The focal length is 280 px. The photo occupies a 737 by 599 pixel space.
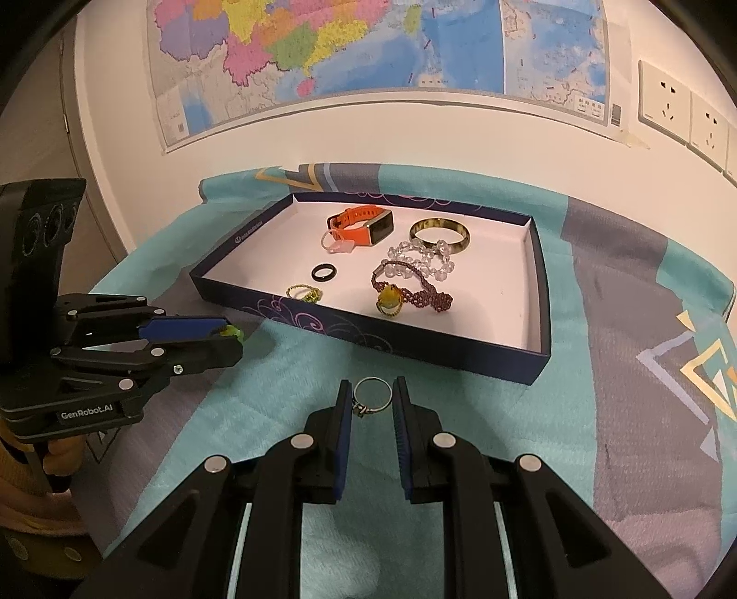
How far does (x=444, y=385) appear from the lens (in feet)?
0.536

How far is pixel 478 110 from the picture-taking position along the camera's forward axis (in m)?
0.255

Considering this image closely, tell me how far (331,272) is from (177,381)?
164mm

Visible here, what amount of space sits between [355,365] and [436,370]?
0.052 metres

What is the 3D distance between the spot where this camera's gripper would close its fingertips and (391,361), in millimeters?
53

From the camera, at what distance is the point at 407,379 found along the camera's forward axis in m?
0.169

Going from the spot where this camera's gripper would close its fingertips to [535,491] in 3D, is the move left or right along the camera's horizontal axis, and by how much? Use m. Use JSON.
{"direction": "right", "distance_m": 0.041}

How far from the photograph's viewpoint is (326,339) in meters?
0.199

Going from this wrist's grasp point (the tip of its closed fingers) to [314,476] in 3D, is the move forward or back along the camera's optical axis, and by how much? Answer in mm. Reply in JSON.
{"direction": "back", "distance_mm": 60}

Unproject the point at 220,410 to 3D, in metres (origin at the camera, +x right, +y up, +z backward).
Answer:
(-0.100, -0.061, -0.162)

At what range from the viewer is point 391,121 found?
1.018 feet

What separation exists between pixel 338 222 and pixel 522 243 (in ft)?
0.660

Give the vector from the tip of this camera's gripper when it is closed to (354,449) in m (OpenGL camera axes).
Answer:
(-0.010, -0.034, -0.012)

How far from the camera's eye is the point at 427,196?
344mm

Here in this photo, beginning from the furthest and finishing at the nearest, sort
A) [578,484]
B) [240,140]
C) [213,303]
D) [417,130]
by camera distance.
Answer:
[240,140], [417,130], [213,303], [578,484]

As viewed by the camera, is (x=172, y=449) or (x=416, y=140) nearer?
(x=172, y=449)

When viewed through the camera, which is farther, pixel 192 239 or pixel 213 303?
pixel 192 239

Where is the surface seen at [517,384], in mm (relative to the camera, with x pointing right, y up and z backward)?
(92, -41, -157)

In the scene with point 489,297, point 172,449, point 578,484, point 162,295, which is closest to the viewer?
point 578,484

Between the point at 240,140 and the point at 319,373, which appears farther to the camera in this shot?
the point at 240,140

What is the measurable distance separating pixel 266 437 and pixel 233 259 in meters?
0.200

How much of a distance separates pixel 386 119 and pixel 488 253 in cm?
23.3

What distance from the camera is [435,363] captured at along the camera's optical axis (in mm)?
173

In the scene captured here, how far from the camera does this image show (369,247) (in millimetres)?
273

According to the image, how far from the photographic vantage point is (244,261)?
27.8 centimetres

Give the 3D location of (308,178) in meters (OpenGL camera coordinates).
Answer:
(-0.099, 0.223, -0.401)

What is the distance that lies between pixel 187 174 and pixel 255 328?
617 mm
